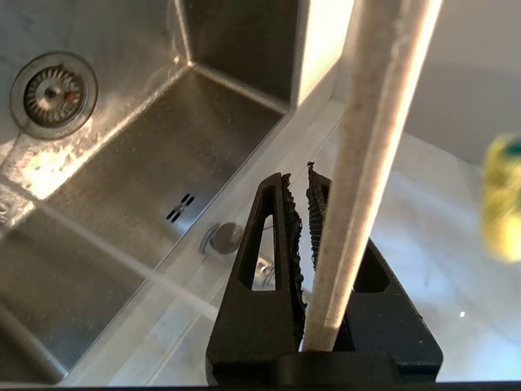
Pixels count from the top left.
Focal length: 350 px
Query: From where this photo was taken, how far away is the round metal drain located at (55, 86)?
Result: 433 mm
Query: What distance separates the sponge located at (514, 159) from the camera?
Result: 215 mm
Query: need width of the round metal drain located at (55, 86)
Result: 109 mm
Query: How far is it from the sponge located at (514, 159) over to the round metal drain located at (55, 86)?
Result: 483 mm
